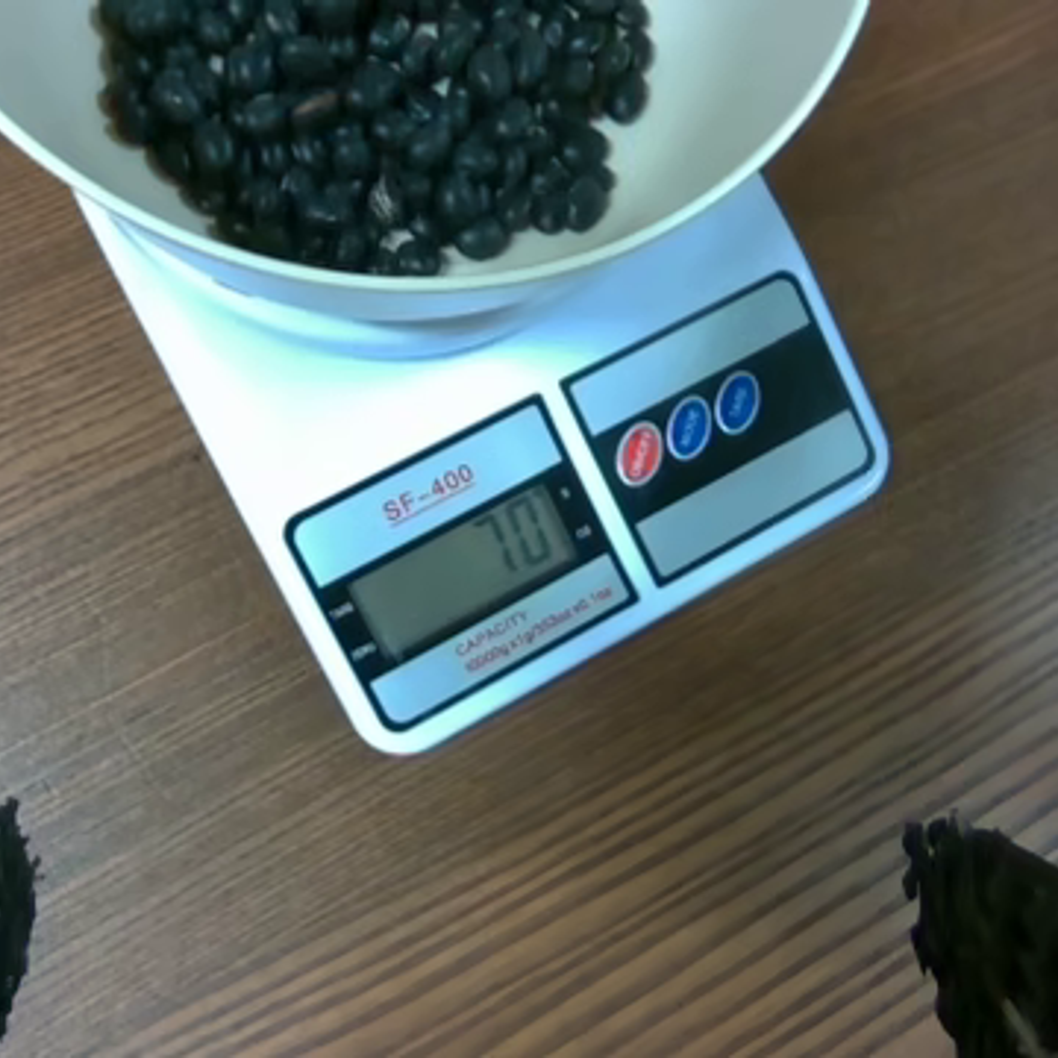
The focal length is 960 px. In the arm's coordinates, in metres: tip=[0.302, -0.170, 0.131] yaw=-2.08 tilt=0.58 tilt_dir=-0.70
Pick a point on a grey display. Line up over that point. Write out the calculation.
Grey display: at (504, 548)
Going straight down, the gripper lands at: (422, 737)
Gap right in the picture ≈ 0.018 m
Gap up in the picture ≈ 0.044 m
Picture right, in the arm's axes = (cos(yaw), sin(yaw)) = (cos(-2.08), sin(-2.08)) = (-0.487, -0.873)
Picture up, in the arm's axes = (-sin(yaw), cos(yaw)) = (0.873, -0.487)
Move = gap right * picture right + gap up * picture up = 0.018 * (-0.487, -0.873) + 0.044 * (0.873, -0.487) = (0.030, -0.037) m
Goal = tip + move = (0.302, -0.170) + (0.030, -0.037) = (0.332, -0.207) m
Distance to move = sqrt(0.030^2 + (-0.037)^2) = 0.048 m
Lined up before moving (within 0.02 m)? 0.048 >= 0.02, so no
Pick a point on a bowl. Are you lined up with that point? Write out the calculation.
Bowl: at (750, 54)
Going straight down, the gripper lands at: (422, 737)
Gap right in the picture ≈ 0.057 m
Gap up in the picture ≈ 0.135 m
Picture right, in the arm's axes = (cos(yaw), sin(yaw)) = (cos(-2.08), sin(-2.08)) = (-0.487, -0.873)
Picture up, in the arm's axes = (-sin(yaw), cos(yaw)) = (0.873, -0.487)
Move = gap right * picture right + gap up * picture up = 0.057 * (-0.487, -0.873) + 0.135 * (0.873, -0.487) = (0.090, -0.116) m
Goal = tip + move = (0.302, -0.170) + (0.090, -0.116) = (0.392, -0.286) m
Distance to move = sqrt(0.090^2 + (-0.116)^2) = 0.147 m
Lined up (within 0.02 m)? 0.147 >= 0.02, so no
